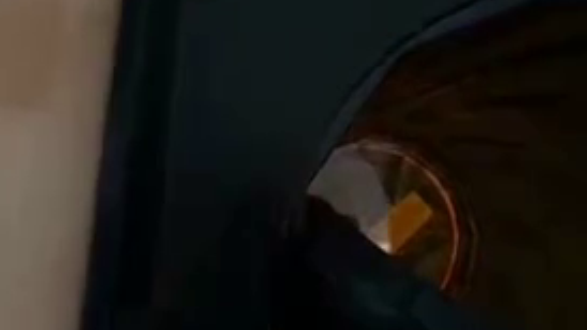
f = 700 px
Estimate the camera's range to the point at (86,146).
233 mm
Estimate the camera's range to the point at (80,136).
233 mm
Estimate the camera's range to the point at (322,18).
263 mm
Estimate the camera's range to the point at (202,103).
244 mm
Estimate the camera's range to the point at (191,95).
243 mm
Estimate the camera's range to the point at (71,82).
234 mm
